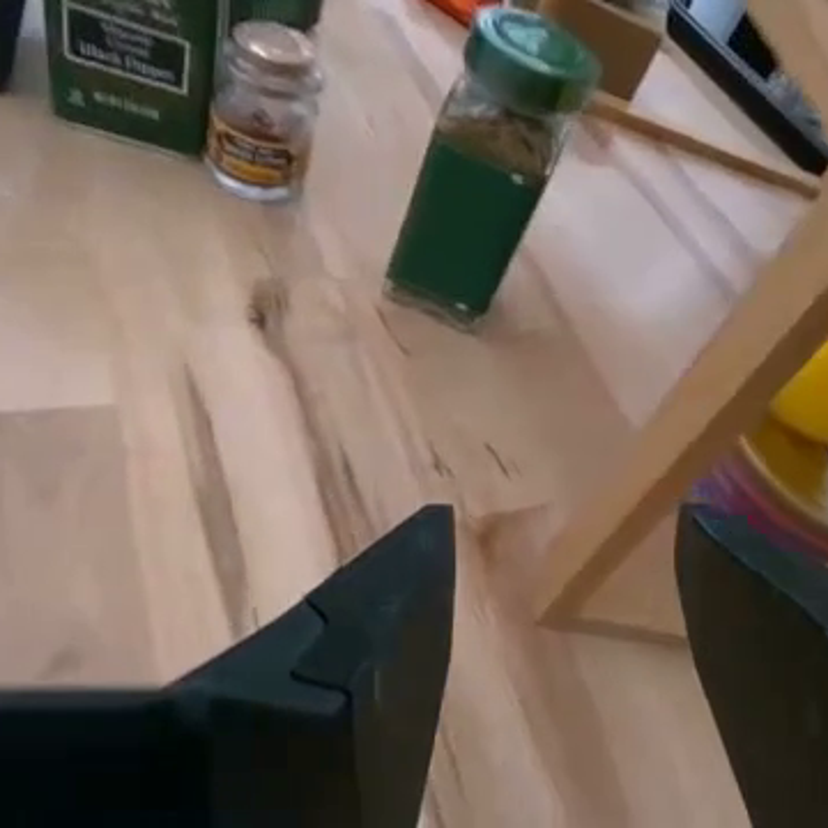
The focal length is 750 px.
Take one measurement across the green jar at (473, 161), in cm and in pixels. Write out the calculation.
True span: about 4.1 cm
Edges: (430, 145), (544, 187)
Span in the image = sqrt((544 - 430)^2 + (187 - 145)^2) = 121 px
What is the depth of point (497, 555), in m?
0.235
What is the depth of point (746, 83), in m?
0.621
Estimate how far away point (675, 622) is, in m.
0.241
